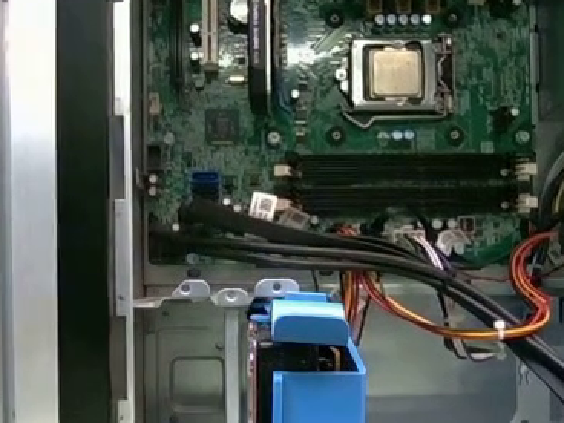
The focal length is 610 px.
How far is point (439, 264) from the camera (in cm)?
33.3
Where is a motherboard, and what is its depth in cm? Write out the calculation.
Pixel: (339, 49)
Edge pixels: (147, 82), (531, 82)
Apparent size = 531 − 147 = 384 px
True size ≈ 24.4 cm
Distance from the camera = focal length × true size ÷ apparent size = 610 × 24.4 ÷ 384 = 38.8 cm
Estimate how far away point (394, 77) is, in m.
0.378
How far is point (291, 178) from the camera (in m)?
0.373
